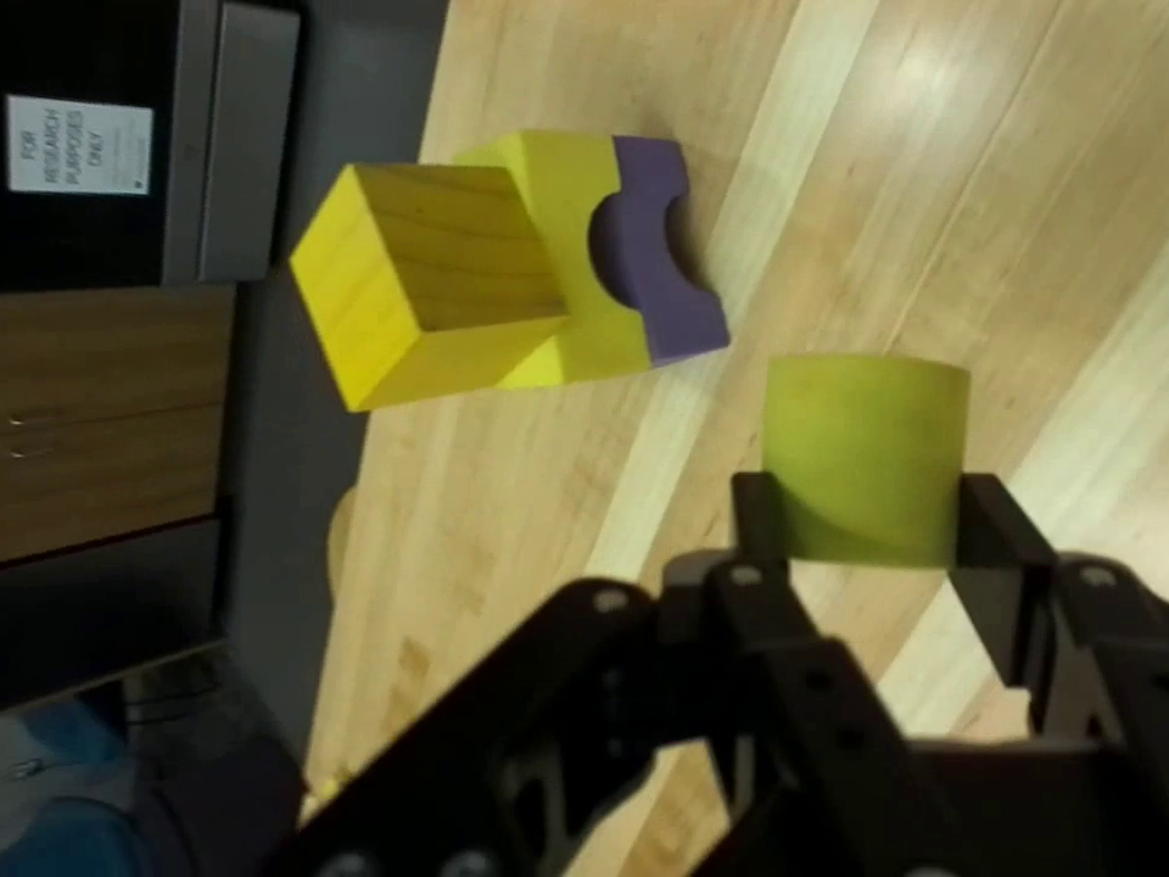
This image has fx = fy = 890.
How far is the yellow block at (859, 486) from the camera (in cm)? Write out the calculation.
Physical span ≈ 3.7 cm
Edge pixels: (853, 563), (870, 356)
Apparent span = sqrt((870 - 853)^2 + (563 - 356)^2) = 208 px
Depth = focal length * physical span / apparent span = 890 * 3.7 / 208 = 15.8 cm
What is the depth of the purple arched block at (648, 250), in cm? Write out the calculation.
Physical span ≈ 7.6 cm
Edge pixels: (618, 136), (677, 360)
Apparent span = sqrt((677 - 618)^2 + (360 - 136)^2) = 232 px
Depth = focal length * physical span / apparent span = 890 * 7.6 / 232 = 29.2 cm
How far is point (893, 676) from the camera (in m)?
0.309
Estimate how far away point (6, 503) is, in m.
2.470
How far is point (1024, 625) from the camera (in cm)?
13.6
